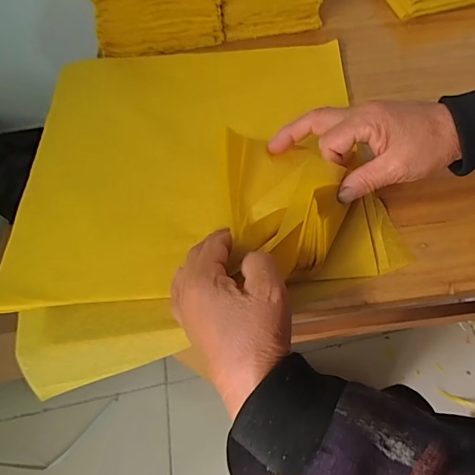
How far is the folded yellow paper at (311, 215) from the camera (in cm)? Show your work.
Edges: (228, 258), (409, 258)
True size ≈ 14.7 cm
Apparent size = 409 − 228 = 181 px
Focal length ≈ 390 px
Depth = focal length × true size ÷ apparent size = 390 × 14.7 ÷ 181 = 31.7 cm
